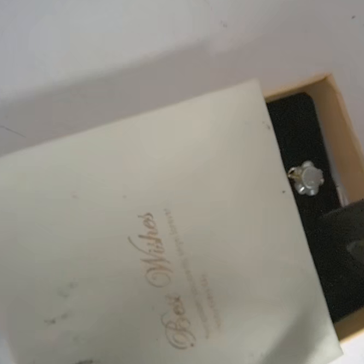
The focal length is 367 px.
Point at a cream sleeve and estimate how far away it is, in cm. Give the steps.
Location: (120, 236)
Edges: (8, 341), (301, 228)
Apparent size = √((301 - 8)² + (341 - 228)²) = 314 px
Real size ≈ 9.3 cm
Distance from the camera = focal length · real size / apparent size = 367 · 9.3 / 314 = 10.9 cm
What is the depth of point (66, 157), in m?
0.107
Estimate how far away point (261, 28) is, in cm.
16.6
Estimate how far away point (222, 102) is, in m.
0.121
